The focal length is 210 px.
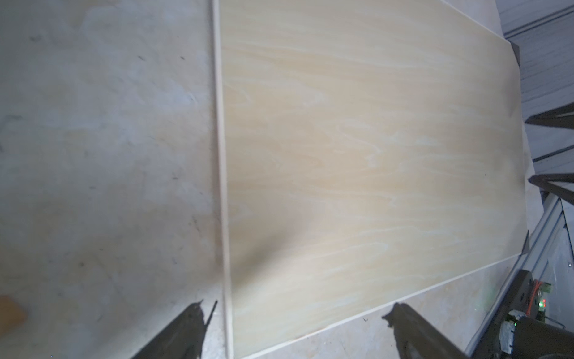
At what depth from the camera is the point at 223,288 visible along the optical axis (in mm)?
126

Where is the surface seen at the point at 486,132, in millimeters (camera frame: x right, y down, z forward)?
(280, -61, 287)

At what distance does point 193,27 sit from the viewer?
0.437 feet

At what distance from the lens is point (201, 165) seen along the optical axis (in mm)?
128

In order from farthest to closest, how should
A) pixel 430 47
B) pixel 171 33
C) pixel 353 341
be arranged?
1. pixel 430 47
2. pixel 353 341
3. pixel 171 33

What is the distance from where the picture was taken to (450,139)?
245 millimetres

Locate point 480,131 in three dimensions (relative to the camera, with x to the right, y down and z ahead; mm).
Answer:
(264, -61, 279)

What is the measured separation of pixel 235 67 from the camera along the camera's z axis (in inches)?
5.57

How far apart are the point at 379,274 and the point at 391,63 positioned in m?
0.19

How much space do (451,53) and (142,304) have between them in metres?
0.38

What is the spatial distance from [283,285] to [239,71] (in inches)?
5.49

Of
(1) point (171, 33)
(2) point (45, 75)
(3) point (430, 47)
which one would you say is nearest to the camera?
(2) point (45, 75)

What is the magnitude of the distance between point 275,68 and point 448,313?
0.982 ft

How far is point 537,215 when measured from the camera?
1.183ft

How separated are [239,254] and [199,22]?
137mm

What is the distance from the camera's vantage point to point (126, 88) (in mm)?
116

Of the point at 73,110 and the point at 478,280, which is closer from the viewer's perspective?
the point at 73,110

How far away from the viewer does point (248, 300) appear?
0.13 meters

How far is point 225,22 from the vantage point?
0.14 m

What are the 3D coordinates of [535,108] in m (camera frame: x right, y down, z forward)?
(0.457, -0.122, 0.375)

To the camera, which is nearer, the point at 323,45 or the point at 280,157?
the point at 280,157

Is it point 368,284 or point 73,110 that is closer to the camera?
point 73,110

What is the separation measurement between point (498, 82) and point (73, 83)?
1.593 feet
